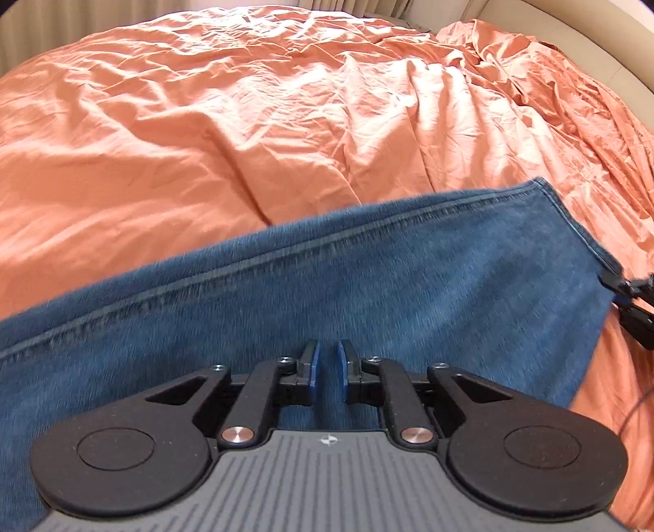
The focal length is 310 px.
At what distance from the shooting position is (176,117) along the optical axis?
209 millimetres

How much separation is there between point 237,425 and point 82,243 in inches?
6.57

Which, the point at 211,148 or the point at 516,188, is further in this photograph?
the point at 516,188

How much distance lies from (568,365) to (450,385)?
158mm

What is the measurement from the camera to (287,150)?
211 mm

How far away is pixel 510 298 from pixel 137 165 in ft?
0.925

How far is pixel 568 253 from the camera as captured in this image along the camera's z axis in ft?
0.722

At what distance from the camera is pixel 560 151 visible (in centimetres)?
38.2

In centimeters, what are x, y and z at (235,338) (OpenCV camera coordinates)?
(-4.7, 3.2, 13.8)

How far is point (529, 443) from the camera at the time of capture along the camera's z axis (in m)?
0.048

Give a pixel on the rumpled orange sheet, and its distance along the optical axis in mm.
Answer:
(246, 122), 221 mm

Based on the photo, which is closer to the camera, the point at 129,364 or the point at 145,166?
the point at 129,364

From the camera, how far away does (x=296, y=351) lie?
14.4 cm

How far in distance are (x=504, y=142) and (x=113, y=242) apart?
0.440 meters

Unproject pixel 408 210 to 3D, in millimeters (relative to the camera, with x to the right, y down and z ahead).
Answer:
(50, -41, 192)

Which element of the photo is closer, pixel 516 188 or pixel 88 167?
pixel 88 167

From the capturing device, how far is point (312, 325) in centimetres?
15.1

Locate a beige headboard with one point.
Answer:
(592, 41)

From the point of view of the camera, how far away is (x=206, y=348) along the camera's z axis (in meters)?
0.132
